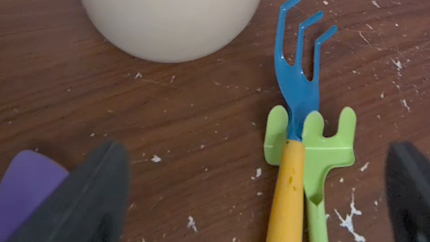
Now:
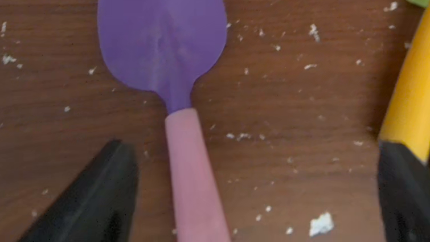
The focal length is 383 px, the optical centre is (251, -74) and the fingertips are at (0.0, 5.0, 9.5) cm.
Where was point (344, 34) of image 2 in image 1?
[219, 216]
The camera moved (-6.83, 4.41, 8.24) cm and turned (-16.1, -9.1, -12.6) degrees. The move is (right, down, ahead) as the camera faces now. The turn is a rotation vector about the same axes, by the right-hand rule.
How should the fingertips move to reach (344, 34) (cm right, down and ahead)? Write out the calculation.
In image 1: (219, 216)
Lens distortion: small
Corrected for the turn = (219, 216) rotated by (16.1, 9.1, 12.6) degrees = (238, 67)
Shift in x = 238 - 344 = -106 px
Pixels from centre = 238 - 251 = -13 px
Depth = (focal length · move right - pixels from centre · move ahead) / shift = (383 · (-6.83) - (-13) · 8.24) / (-106) = (-2615.89 - (-107.12)) / (-106) = -2508.77 / (-106) = 23.7 cm
Right of the camera ≈ 5.8 cm
Down from the camera ≈ 6.2 cm
From the fingertips = (right, down, depth) - fingertips = (5.8, 6.2, 23.7) - (0.0, 5.0, 9.5) = (5.8, 1.2, 14.2) cm
Between the fingers? no
